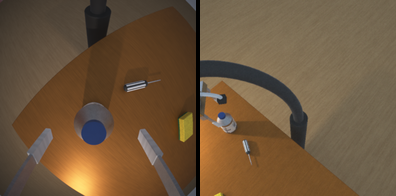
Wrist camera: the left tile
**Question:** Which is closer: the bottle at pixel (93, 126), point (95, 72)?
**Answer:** The bottle at pixel (93, 126).

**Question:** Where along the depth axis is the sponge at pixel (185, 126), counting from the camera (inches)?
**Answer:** ~9.1 inches.

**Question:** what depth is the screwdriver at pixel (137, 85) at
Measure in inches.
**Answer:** ~9.3 inches.

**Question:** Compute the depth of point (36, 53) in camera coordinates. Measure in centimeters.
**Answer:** ~91.9 centimeters.

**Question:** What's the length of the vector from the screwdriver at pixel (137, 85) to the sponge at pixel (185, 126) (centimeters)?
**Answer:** ~23.9 centimeters.

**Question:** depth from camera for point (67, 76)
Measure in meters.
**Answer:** ~0.249 meters.

